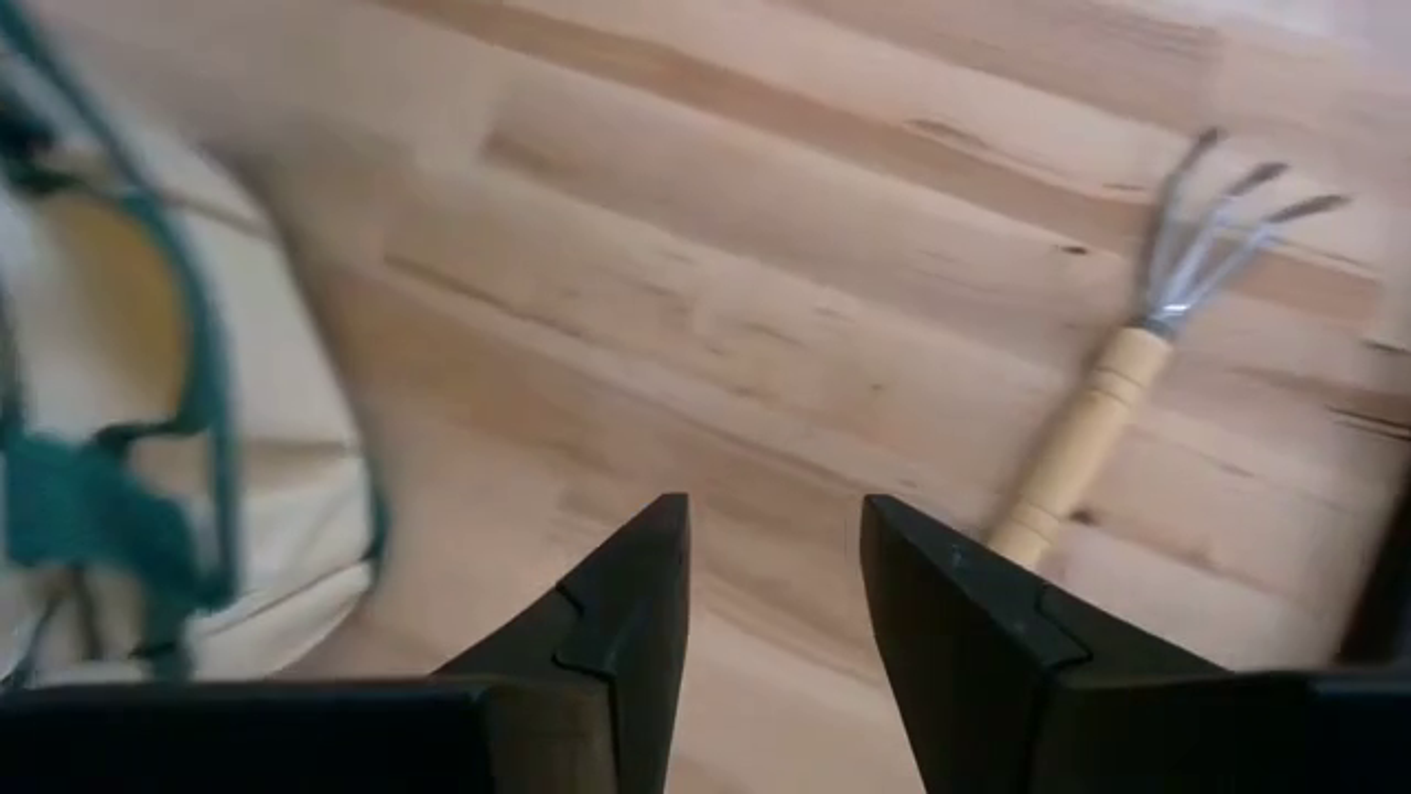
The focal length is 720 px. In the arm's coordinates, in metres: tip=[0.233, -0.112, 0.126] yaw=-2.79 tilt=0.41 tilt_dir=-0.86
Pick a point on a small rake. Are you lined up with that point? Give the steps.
Small rake: pixel (1129, 362)
Going straight down, the gripper lands at: (811, 460)
Offset right in the picture ≈ 0.107 m
Offset up in the picture ≈ 0.034 m
Picture right, in the arm's axes = (cos(yaw), sin(yaw)) = (cos(-2.79), sin(-2.79)) = (-0.939, -0.344)
Picture up, in the arm's axes = (-sin(yaw), cos(yaw)) = (0.344, -0.939)
Move = offset right × picture right + offset up × picture up = 0.107 × (-0.939, -0.344) + 0.034 × (0.344, -0.939) = (-0.089, -0.069) m
New position = tip + move = (0.233, -0.112) + (-0.089, -0.069) = (0.144, -0.181) m
Length of the move = √((-0.089)² + (-0.069)²) = 0.113 m
Lined up (within 0.02 m)? 0.113 ≥ 0.02, so no
